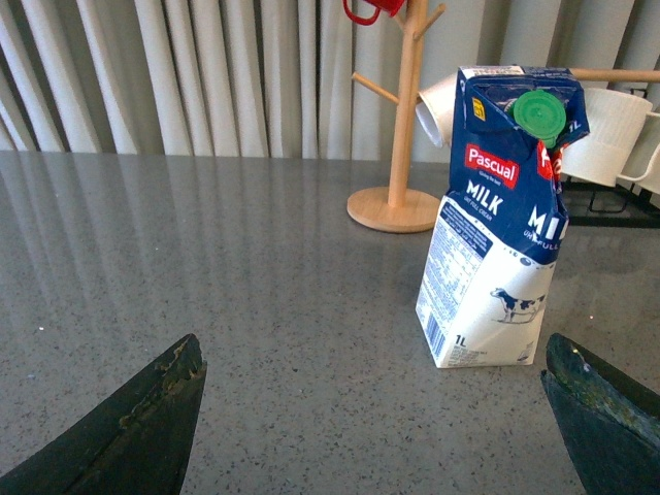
Q1. Determine the left-right offset of the round green cap at 539,112 from the fingertips. (Unit: mm) A rough figure will do.
A1. right: 109 mm

Q2. Is the milk carton at 502,219 found on the right side of the jaws from the camera's view?
A2. yep

Q3. Estimate how much forward motion is left before the fingertips draw level with the milk carton at 502,219. (Unit: mm) A rough figure will do.
A3. approx. 150 mm

Q4. Given the gripper's current pointing direction, how far ahead of the fingertips is the round green cap at 539,112 in mm? A rough figure will do.
A4. approx. 161 mm

Q5. Looking through the wrist camera, do I go up or down to face the round green cap at 539,112 head-on?
A5. up

